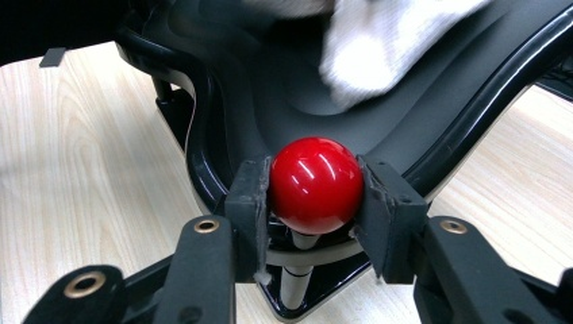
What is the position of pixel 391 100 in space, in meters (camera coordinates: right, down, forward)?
(0.059, -0.034, 0.163)

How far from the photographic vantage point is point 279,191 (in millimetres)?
90

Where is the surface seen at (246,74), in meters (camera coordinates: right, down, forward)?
(-0.026, -0.057, 0.191)

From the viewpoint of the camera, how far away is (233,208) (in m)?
0.073

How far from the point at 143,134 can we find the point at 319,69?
0.671ft

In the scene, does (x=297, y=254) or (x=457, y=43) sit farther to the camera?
(x=457, y=43)

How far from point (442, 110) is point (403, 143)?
0.083 feet

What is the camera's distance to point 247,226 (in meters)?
0.073

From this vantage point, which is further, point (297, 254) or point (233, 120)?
point (233, 120)

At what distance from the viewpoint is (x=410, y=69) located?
166mm

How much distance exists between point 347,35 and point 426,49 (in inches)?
1.78

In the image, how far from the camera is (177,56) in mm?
184

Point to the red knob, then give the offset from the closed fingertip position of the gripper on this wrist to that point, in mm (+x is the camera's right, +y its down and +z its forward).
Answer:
(315, 184), offset (0, 0, -27)

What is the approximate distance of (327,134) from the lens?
0.164 meters

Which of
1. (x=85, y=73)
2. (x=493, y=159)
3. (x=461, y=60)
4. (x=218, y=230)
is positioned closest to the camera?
(x=218, y=230)

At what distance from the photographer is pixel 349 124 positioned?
6.50 inches

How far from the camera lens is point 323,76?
18.5cm

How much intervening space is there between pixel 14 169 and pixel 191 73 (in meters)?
0.218
